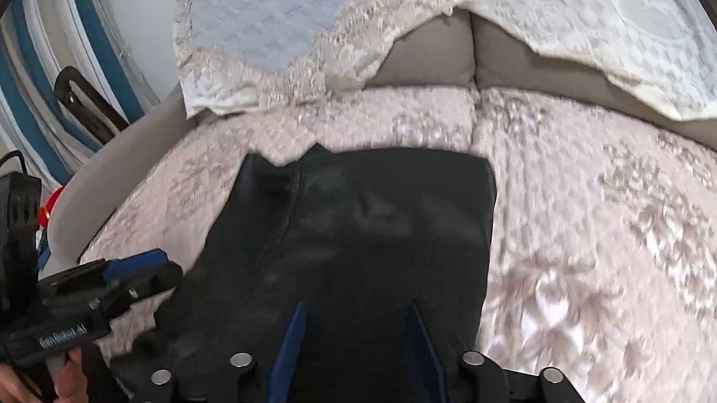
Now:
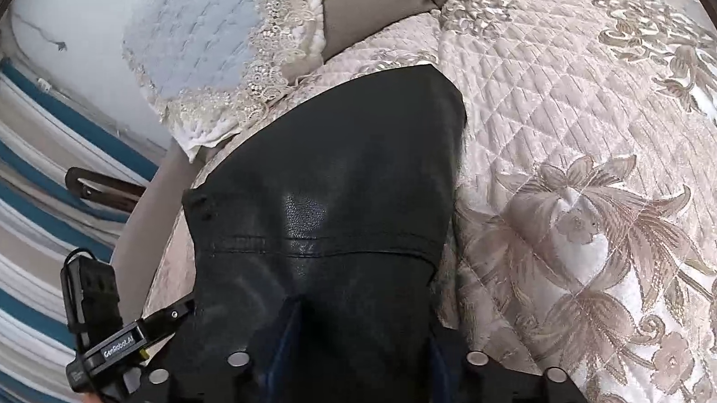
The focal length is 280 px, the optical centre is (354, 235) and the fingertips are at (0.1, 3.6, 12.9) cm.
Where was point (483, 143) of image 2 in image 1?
[498, 222]
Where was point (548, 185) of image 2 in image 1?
[538, 265]
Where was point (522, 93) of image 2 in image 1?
[533, 197]
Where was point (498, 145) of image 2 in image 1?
[509, 227]
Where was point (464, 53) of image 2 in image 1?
[496, 146]
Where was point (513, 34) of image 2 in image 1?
[538, 149]
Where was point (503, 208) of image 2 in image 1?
[506, 271]
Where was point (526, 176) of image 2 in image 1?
[524, 255]
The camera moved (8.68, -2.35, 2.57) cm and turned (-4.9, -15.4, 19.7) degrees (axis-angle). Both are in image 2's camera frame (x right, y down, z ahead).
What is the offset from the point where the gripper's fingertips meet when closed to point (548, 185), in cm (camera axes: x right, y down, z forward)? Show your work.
Match in image 1: (538, 265)
Lens distortion: too large to triangulate
Estimated depth ≈ 11.1 cm
Right of the camera ≈ 9.5 cm
Down from the camera ≈ -2.4 cm
Offset = (right, down, depth) - fingertips = (9.5, -2.4, 11.1) - (0.1, 3.6, 12.9) = (9.4, -6.0, -1.8) cm
Between the fingers? no
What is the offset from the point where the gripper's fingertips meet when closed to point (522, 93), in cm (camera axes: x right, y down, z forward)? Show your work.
Match in image 1: (533, 197)
Lens distortion: large, but it mostly cancels out here
Corrected for the turn = (533, 197) rotated by (4.9, 15.4, -19.7) degrees = (633, 70)
Shift in x = 633 - 522 = 111 px
Pixels from centre = 633 - 354 = 279 px
Depth = (focal length × move right - pixels from centre × move ahead) / shift = (280 × 8.68 - 279 × 2.57) / 111 = (2430.4 - 717.03) / 111 = 1713.37 / 111 = 15.4 cm
Right of the camera ≈ 12.0 cm
Down from the camera ≈ -10.1 cm
Offset = (right, down, depth) - fingertips = (12.0, -10.1, 15.4) - (0.1, 3.6, 12.9) = (11.9, -13.7, 2.5) cm
Between the fingers? no
